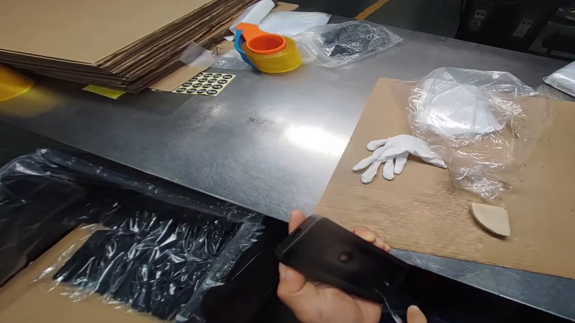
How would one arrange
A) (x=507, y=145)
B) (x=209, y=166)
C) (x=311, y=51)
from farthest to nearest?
1. (x=311, y=51)
2. (x=209, y=166)
3. (x=507, y=145)

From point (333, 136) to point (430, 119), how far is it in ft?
0.616

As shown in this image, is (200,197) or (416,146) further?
(200,197)

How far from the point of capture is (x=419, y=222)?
10.75 inches

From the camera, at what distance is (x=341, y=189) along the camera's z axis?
34.7 centimetres

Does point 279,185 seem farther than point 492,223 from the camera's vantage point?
Yes

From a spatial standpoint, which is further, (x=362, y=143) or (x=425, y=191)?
(x=362, y=143)

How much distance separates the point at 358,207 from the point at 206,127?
35.0 cm

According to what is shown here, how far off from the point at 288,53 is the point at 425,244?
572 mm

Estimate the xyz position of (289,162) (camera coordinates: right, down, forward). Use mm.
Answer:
(3, 2, 410)

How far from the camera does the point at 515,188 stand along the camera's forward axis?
0.748 ft

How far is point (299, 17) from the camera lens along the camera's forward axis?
24.44 inches

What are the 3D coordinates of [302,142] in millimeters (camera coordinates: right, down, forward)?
(23, -45, 424)

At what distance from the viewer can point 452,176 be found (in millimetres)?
259

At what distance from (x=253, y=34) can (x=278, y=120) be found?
288 mm

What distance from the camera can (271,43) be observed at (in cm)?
52.5

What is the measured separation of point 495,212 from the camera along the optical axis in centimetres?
22.2

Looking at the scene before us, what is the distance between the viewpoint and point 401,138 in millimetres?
325

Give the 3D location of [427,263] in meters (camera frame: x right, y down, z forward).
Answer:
(0.171, 0.184, 0.249)

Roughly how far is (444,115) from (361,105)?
0.173m

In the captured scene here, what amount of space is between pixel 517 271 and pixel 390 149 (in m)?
0.289

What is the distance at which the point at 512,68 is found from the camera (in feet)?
1.117

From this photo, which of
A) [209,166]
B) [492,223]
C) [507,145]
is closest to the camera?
[492,223]
